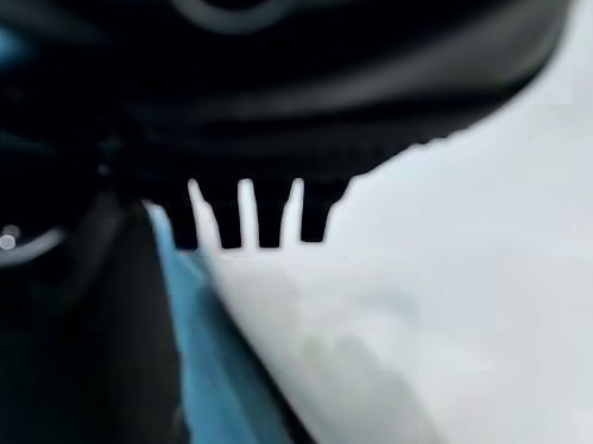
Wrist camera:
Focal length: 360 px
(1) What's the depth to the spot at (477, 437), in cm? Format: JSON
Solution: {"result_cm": 20.1}
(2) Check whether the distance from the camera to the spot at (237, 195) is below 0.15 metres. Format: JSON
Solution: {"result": true}
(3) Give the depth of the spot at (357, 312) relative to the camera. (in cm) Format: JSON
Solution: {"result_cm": 25.7}
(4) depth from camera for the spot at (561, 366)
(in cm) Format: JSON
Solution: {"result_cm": 19.8}
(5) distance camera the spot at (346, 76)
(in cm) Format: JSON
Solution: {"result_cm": 5.7}
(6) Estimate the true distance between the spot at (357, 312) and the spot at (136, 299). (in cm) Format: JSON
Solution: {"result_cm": 20.8}
